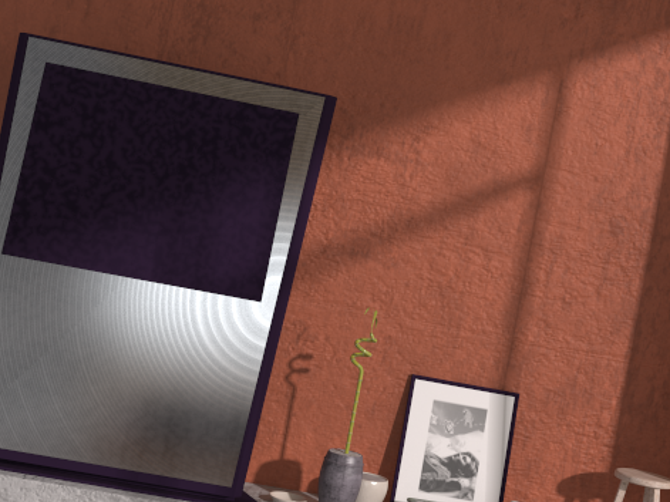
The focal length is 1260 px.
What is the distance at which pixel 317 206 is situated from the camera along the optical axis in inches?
207

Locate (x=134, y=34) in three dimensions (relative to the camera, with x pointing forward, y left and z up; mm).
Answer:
(5210, 818, 887)

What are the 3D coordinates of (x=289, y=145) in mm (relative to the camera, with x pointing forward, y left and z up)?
(4835, 172, 403)

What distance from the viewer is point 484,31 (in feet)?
17.2

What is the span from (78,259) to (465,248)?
157 cm

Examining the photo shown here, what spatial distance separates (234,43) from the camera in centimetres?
522

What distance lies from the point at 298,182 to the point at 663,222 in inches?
63.6

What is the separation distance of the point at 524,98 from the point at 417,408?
4.49 ft

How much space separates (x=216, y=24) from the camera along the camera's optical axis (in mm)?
5219

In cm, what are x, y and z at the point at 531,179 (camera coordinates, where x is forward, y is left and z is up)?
(527, -83, 30)

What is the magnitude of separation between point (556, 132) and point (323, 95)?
3.51ft

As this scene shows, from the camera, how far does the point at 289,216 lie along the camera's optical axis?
483 centimetres

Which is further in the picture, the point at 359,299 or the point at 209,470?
the point at 359,299

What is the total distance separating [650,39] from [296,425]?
2.21 m

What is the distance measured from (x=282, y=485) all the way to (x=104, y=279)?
3.85ft

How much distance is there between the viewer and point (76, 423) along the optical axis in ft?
15.6

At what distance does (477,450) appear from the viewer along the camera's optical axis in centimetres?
524

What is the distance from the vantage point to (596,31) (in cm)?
527

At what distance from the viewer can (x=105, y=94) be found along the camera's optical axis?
4.81 meters

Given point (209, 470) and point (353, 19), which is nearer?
point (209, 470)

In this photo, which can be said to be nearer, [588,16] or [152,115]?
[152,115]
